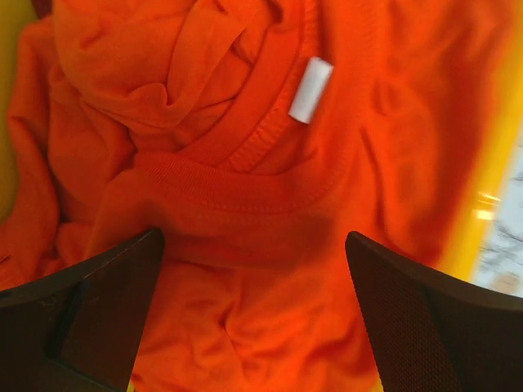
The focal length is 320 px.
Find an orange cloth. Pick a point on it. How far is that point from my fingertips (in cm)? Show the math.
Where the fingertips would meet: at (252, 237), depth ≈ 14.9 cm
Orange cloth: at (149, 122), depth ≈ 12.7 cm
Ahead = object depth − fingertip depth = 12.7 − 14.9 = -2.2 cm
Right of the fingertips ≈ -4.0 cm
Down from the fingertips ≈ -4.9 cm
Distance = √(ahead² + right² + down²) = √((-2.2)² + (-4.0)² + (-4.9)²) = 6.7 cm
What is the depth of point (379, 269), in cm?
10.8
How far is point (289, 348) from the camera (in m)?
0.162
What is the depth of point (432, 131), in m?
0.157
